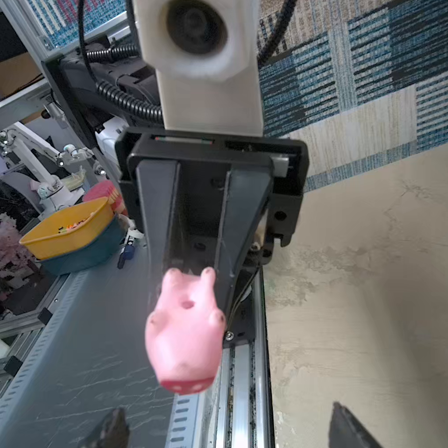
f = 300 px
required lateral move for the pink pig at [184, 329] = left
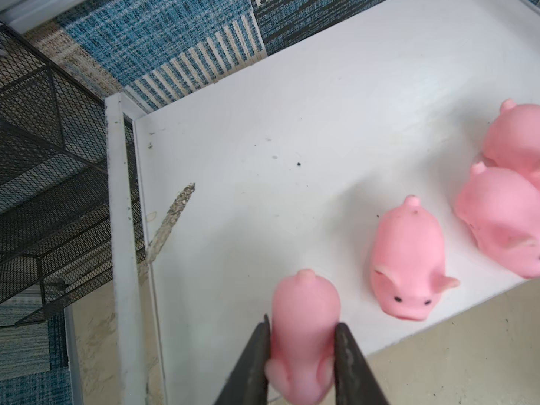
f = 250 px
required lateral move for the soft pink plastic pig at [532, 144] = right
